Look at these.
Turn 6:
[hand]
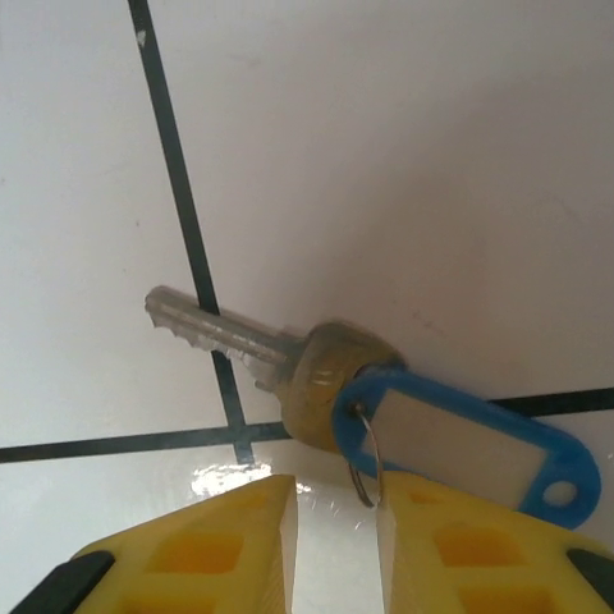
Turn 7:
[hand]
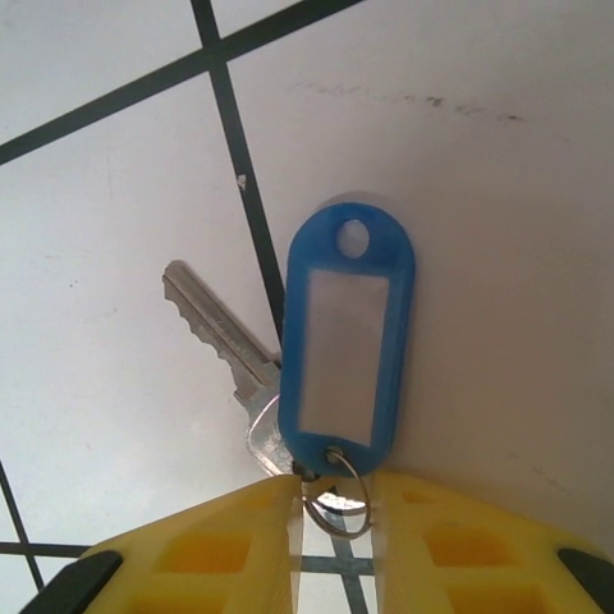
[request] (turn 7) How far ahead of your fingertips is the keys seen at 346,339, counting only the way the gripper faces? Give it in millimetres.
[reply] Something like 11 millimeters.
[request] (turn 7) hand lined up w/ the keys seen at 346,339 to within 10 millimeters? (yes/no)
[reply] No.
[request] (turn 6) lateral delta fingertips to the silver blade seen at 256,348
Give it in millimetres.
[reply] Around 16 millimeters left.
